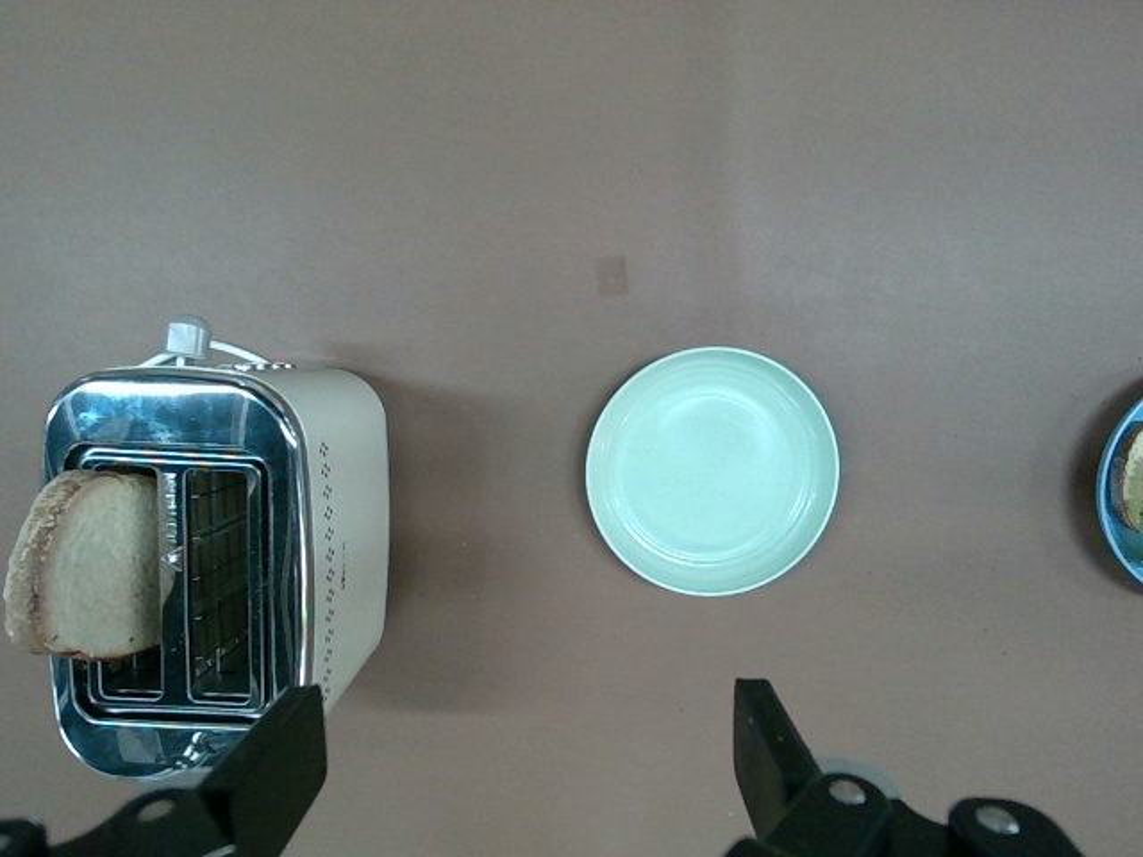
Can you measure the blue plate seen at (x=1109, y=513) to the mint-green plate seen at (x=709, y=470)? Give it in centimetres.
The actual distance between the blue plate seen at (x=1109, y=513) and the mint-green plate seen at (x=709, y=470) is close to 32.5 cm.

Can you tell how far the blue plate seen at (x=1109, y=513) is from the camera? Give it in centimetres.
Measured from the camera, the blue plate seen at (x=1109, y=513) is 55.3 cm away.

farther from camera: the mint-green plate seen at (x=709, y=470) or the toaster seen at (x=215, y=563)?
Checking the mint-green plate seen at (x=709, y=470) against the toaster seen at (x=215, y=563), the farther from the camera turns out to be the mint-green plate.

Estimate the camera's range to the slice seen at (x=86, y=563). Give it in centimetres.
The slice seen at (x=86, y=563) lies at roughly 36.2 cm from the camera.

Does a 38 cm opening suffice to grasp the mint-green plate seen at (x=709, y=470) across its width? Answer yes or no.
Yes.

